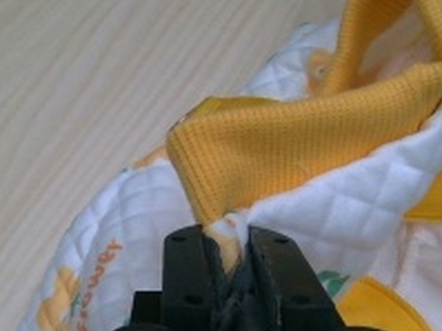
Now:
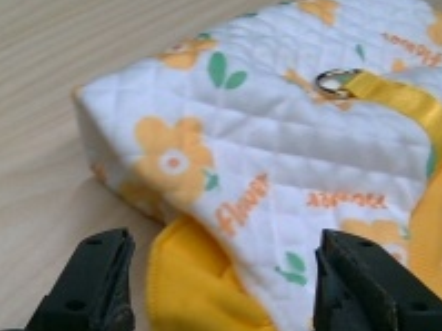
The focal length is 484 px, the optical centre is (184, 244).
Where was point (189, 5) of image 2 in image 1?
[167, 110]
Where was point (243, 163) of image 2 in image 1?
out of view
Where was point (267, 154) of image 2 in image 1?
out of view
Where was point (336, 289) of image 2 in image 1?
on the gripper
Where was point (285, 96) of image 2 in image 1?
hidden
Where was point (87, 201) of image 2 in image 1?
out of view
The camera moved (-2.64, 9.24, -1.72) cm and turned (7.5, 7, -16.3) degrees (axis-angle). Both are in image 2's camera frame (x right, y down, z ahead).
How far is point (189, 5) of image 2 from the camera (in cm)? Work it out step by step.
In image 1: (167, 110)
Lens distortion: small
With the camera's turn undone = (167, 110) rotated by (-7.5, -7, 16.3) degrees = (138, 167)
Shift in y = 167 - 5 = 162 px
Pixels from centre = 167 - 244 = -77 px
Depth = (focal length · move down - pixels from centre · move ahead) / shift = (484 · 9.24 - (-77) · (-1.72)) / 162 = (4472.16 - 132.44) / 162 = 4339.72 / 162 = 26.8 cm
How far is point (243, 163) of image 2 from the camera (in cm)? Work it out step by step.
In image 1: out of view, so can't triangulate
Depth ≈ 15.8 cm
